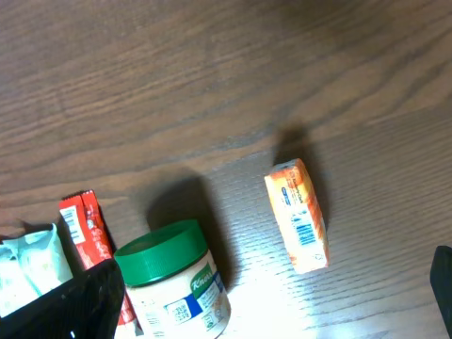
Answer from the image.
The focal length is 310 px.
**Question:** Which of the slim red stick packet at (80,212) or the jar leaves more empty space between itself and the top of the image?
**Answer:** the jar

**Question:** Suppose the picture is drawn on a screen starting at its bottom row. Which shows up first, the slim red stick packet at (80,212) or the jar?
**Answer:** the jar

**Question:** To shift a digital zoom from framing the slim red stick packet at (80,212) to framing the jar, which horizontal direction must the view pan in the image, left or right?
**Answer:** right

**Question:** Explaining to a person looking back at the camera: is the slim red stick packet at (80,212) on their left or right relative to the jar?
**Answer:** right

